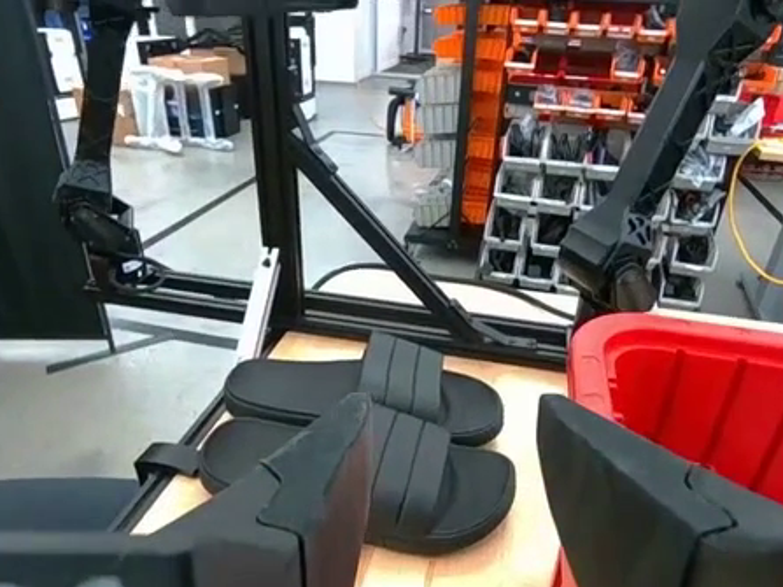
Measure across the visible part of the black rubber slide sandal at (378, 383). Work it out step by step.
Actual size ≈ 25.8 cm
Opposite edges: (237, 367), (500, 398)
Apparent size = √((500 - 237)² + (398 - 367)²) = 265 px
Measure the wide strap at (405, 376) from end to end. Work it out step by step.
Actual size ≈ 7.4 cm
Opposite edges: (363, 362), (441, 388)
Apparent size = √((441 - 363)² + (388 - 362)²) = 82 px
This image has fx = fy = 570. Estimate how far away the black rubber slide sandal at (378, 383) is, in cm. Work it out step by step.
Depth = focal length × actual size / apparent size = 570 × 25.8 / 265 = 55.5 cm
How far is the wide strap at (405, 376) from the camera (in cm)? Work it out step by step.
Depth = focal length × actual size / apparent size = 570 × 7.4 / 82 = 51.4 cm
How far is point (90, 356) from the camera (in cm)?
202.9
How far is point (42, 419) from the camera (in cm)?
173.9
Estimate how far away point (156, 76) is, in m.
3.997
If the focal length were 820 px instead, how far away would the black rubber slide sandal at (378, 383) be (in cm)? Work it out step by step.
Depth = focal length × actual size / apparent size = 820 × 25.8 / 265 = 79.8 cm
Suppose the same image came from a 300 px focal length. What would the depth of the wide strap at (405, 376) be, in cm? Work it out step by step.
Depth = focal length × actual size / apparent size = 300 × 7.4 / 82 = 27.1 cm
